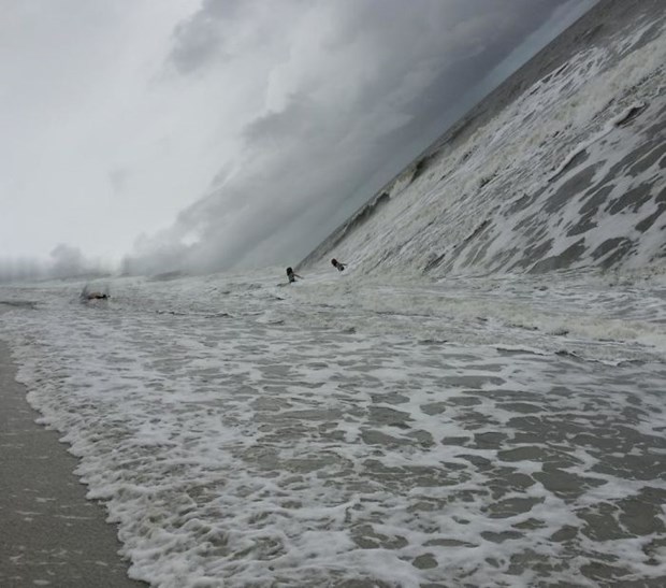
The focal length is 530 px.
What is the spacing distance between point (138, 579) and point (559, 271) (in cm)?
1790

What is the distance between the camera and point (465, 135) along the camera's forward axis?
1736 inches

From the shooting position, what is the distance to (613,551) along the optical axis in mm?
3297

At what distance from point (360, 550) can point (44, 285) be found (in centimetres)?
7197

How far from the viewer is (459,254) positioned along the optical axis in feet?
82.0

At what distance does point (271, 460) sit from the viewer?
4945mm

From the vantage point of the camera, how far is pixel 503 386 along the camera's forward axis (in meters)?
7.59

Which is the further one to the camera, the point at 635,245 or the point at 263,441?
the point at 635,245

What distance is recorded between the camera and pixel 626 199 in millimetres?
18641

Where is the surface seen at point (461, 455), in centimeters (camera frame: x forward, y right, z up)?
(510, 123, -154)

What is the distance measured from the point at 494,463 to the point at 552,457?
587 mm

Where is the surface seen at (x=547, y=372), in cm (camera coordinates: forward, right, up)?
(818, 328, -120)

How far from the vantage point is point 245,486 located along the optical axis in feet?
14.4

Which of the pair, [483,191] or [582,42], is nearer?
[483,191]

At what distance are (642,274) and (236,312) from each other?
1319 cm

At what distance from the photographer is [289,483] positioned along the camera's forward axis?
14.5ft

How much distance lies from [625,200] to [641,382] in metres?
13.4

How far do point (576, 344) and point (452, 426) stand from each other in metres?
5.28

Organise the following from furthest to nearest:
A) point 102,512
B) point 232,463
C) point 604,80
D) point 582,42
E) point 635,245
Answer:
point 582,42, point 604,80, point 635,245, point 232,463, point 102,512

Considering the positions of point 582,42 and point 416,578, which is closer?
point 416,578

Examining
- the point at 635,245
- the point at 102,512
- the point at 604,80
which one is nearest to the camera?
the point at 102,512

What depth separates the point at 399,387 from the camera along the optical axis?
7.73m

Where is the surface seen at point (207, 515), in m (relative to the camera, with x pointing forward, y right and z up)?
(3.84, -0.90, -1.59)
